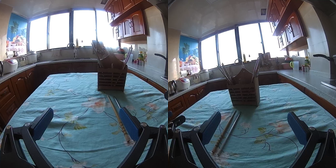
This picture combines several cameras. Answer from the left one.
1. Measure how far the wooden slatted utensil holder located at (112, 78) and the metal chopstick located at (117, 102) are from each other. Answer in centimeters.
12.3
2. What's the distance to the metal chopstick located at (117, 102) from the camera position, in centimeters?
28.8
3. Compared with the wooden slatted utensil holder located at (112, 78), is the teal floral cloth located at (70, 103) farther from the camera? True or false?
False.
4. Is the point at (48, 66) nearer to the point the photo was taken from than the point at (83, 120)? True or false?
False.
5. Distance of the point at (46, 40) from the lens, in centimeters?
175.8
6. The point at (52, 48) — depth, in centimeters?
184.7
7. Between the point at (41, 91) and the point at (64, 129), which is nearer the lens?
point at (64, 129)
8. The point at (97, 92) — depth, in centimeters?
37.8
